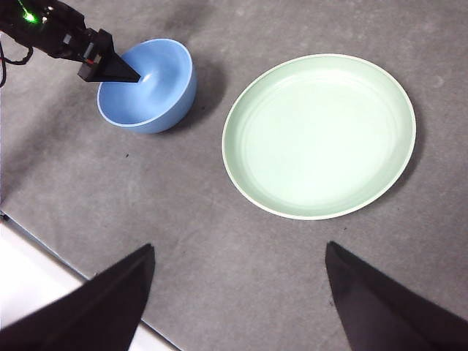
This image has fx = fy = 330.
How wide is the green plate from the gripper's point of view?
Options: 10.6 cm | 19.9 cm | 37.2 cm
19.9 cm
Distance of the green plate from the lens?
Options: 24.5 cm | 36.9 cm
36.9 cm
